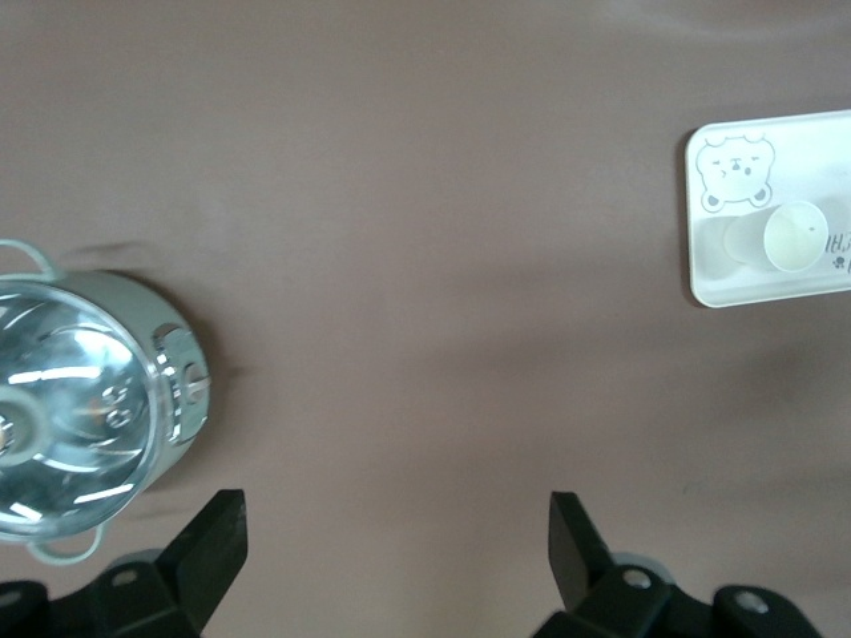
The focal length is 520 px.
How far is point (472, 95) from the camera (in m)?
0.589
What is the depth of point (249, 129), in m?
0.570
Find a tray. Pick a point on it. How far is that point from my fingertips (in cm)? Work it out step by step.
Where the fingertips would meet: pixel (397, 519), depth ≈ 16.4 cm
Tray: pixel (718, 273), depth ≈ 64.3 cm
Forward = object depth - fingertip depth = 64.3 - 16.4 = 47.9 cm
Right of the fingertips ≈ 37.3 cm
Down from the fingertips ≈ -12.7 cm
Straight-line distance = sqrt(forward^2 + right^2 + down^2) = sqrt(47.9^2 + 37.3^2 + (-12.7)^2) = 62.0 cm
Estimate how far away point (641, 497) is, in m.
0.677
